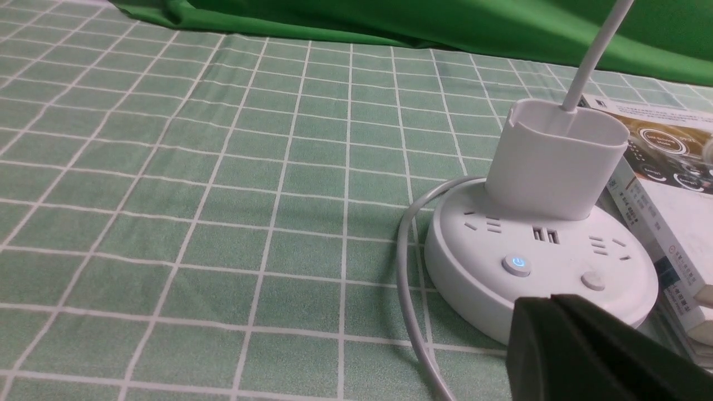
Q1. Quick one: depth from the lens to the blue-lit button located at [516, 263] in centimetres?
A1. 28.1

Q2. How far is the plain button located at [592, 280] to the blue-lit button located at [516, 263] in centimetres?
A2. 4.2

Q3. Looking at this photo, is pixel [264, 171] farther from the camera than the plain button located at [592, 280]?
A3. yes

